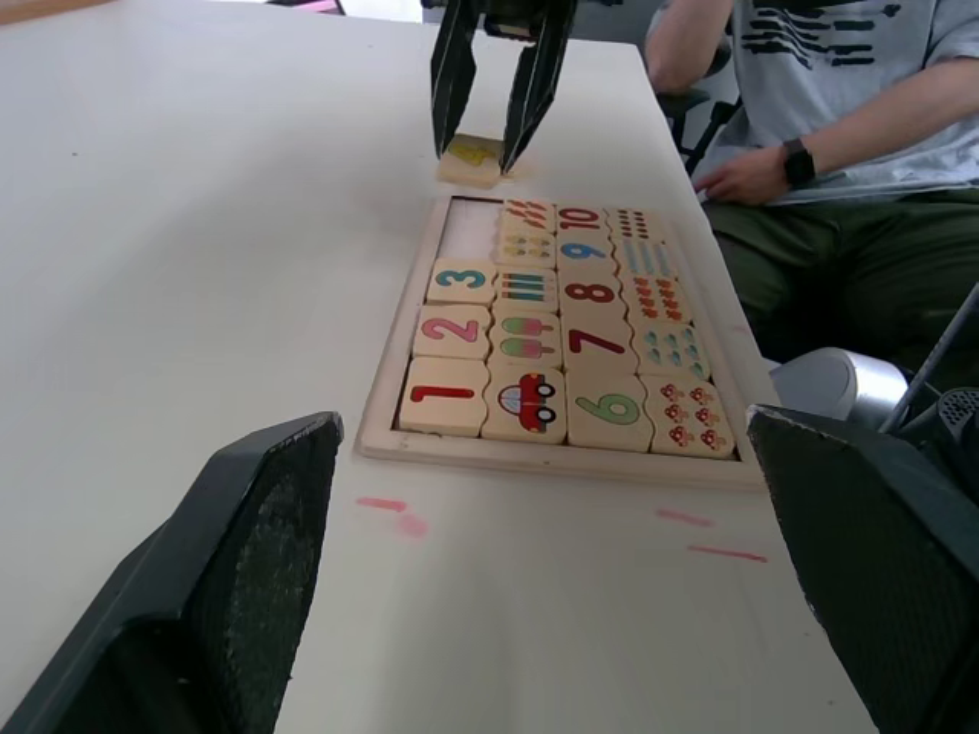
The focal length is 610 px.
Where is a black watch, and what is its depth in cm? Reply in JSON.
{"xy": [800, 168], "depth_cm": 88.7}
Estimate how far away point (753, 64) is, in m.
1.021
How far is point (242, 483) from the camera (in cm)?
6.8
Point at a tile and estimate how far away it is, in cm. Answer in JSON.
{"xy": [444, 404], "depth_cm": 20.5}
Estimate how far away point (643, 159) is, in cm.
41.3
